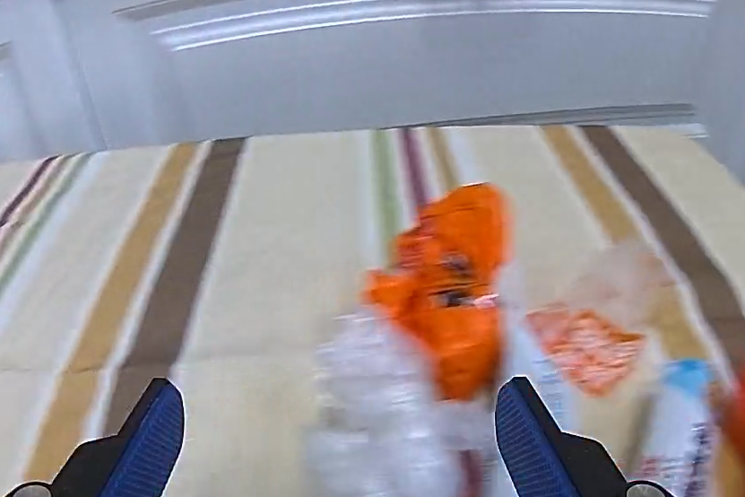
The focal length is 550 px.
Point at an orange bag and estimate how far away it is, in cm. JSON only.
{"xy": [437, 290], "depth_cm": 22.1}
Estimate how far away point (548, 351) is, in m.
0.23
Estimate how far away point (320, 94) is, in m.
0.52
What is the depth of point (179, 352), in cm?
25.4
